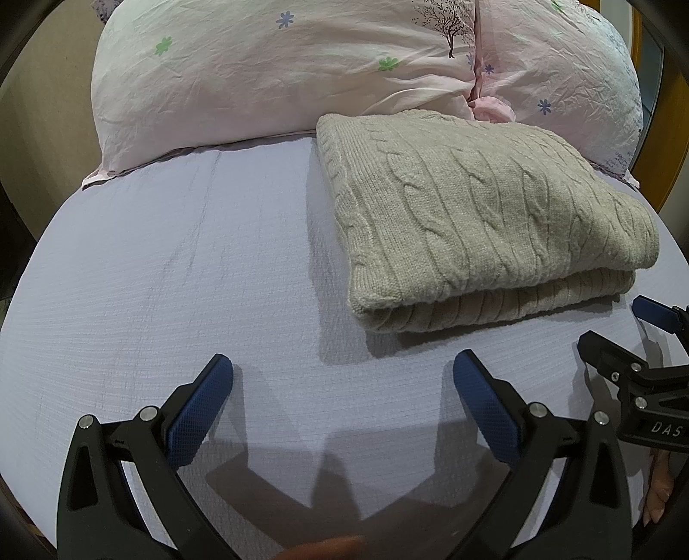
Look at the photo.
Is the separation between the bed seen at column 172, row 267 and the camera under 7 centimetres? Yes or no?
No

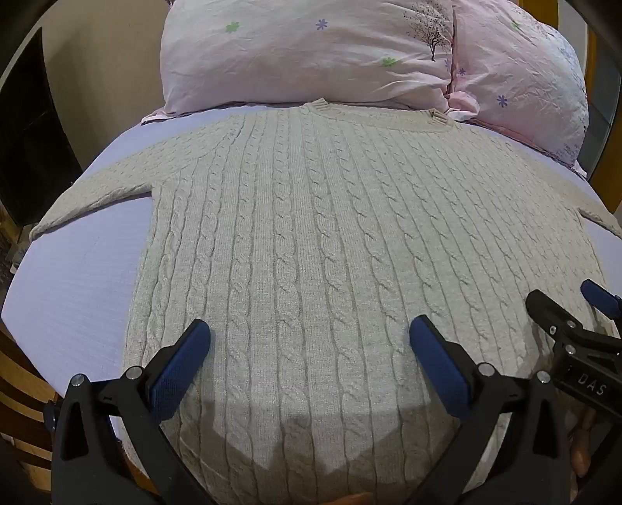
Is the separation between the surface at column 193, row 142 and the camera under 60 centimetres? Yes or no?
Yes

